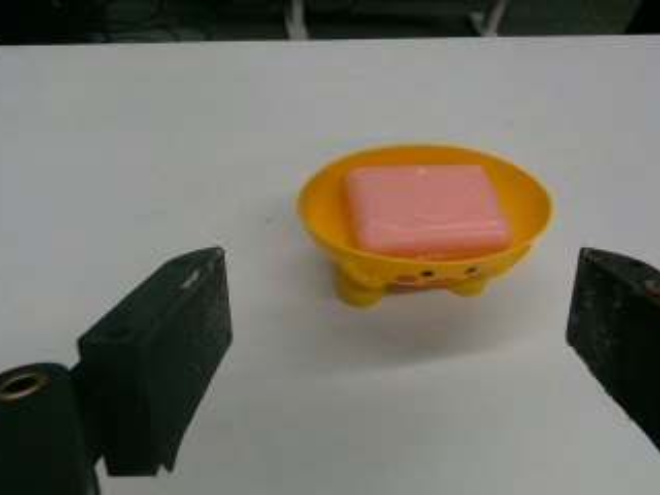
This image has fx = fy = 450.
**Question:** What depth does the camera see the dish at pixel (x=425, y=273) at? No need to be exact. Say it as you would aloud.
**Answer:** Twenty centimetres

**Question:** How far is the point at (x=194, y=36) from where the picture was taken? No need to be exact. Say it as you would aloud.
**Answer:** One hundred sixty-one centimetres

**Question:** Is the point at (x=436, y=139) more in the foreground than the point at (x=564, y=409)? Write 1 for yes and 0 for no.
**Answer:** 0

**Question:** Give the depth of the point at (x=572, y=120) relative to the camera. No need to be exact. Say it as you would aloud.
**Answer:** Thirty-six centimetres

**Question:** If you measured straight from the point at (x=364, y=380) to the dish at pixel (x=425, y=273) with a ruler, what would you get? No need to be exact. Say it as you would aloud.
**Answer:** Six centimetres

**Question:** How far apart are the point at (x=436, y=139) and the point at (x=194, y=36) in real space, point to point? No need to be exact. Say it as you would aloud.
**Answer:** One hundred fifty-five centimetres

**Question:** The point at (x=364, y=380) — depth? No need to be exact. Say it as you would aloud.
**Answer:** Twenty-two centimetres

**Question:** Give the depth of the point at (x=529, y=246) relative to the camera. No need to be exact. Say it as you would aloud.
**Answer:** Twenty centimetres

